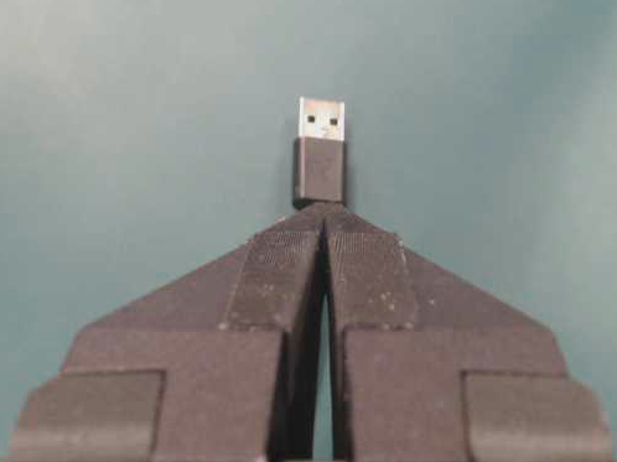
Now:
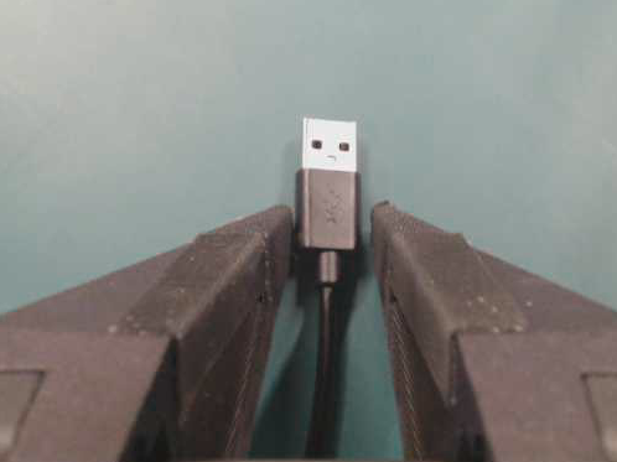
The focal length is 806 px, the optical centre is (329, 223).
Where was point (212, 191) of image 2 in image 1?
[252, 176]
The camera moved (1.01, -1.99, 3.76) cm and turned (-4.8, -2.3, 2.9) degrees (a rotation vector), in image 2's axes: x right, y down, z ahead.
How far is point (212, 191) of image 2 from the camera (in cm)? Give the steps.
In image 1: (252, 176)
Lens distortion: small
With the camera's turn undone = (252, 176) rotated by (4.8, 2.3, -2.9) degrees = (280, 111)
Parallax in y = 111 − 191 = -80 px
Pixels from centre = 111 − 223 = -112 px
Depth = (focal length × move down − pixels from centre × move ahead) / parallax = (806 × (-1.99) − (-112) × 3.76) / (-80) = (-1603.94 − (-421.12)) / (-80) = -1182.82 / (-80) = 14.8 cm
